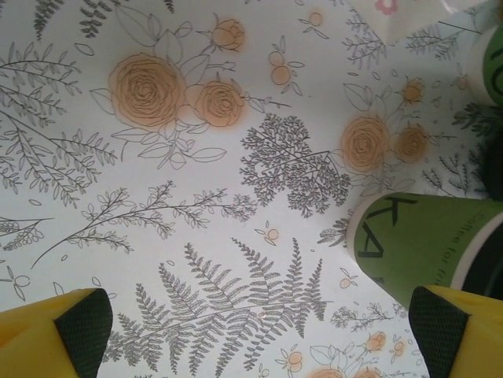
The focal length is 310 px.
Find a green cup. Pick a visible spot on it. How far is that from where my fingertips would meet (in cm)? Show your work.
Where the fingertips would meet: pixel (260, 301), depth ≈ 9.4 cm
Green cup: pixel (484, 64), depth ≈ 22.1 cm
Ahead = object depth - fingertip depth = 22.1 - 9.4 = 12.7 cm
Right of the fingertips ≈ 16.6 cm
Down from the fingertips ≈ -12.5 cm
Total distance = sqrt(ahead^2 + right^2 + down^2) = sqrt(12.7^2 + 16.6^2 + (-12.5)^2) = 24.4 cm
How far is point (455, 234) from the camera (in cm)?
14.0
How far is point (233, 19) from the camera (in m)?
0.18
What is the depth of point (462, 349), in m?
0.07
